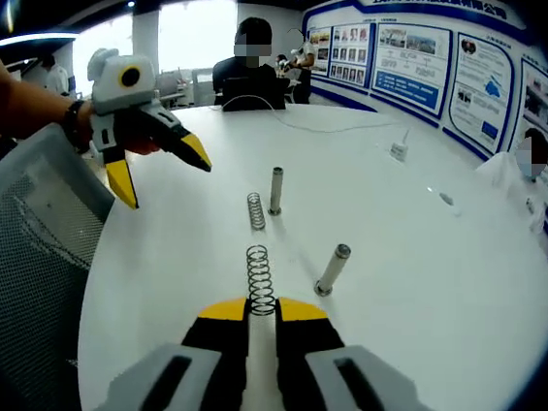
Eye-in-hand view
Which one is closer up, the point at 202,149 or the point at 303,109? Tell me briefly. The point at 202,149, it seems.
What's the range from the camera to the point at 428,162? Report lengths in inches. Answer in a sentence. The point at 428,162 sits about 18.3 inches away.
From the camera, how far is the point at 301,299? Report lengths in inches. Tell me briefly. 6.4 inches or so.
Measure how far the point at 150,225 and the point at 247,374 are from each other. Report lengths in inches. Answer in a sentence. It's about 7.6 inches.
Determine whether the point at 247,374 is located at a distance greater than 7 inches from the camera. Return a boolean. false
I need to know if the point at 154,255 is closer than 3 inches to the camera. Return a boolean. false
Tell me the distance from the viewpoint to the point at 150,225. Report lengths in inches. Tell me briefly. 8.3 inches.
